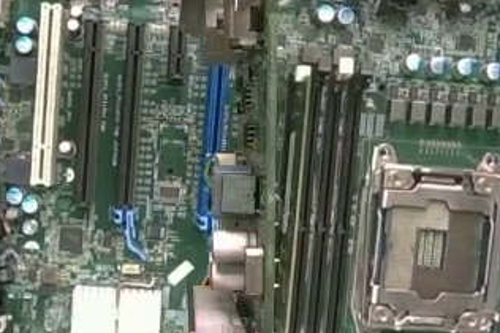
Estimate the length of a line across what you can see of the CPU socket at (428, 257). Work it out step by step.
Physical span: about 8.3 cm
Edge pixels: (423, 330), (435, 167)
Apparent span = sqrt((435 - 423)^2 + (330 - 167)^2) = 163 px
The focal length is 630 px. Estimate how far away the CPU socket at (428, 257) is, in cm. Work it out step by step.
Depth = focal length * physical span / apparent span = 630 * 8.3 / 163 = 32.1 cm
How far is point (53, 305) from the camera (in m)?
0.31
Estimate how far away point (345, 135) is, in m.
0.31
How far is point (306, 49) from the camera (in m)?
0.30
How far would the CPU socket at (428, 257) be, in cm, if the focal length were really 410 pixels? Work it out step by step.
Depth = focal length * physical span / apparent span = 410 * 8.3 / 163 = 20.9 cm
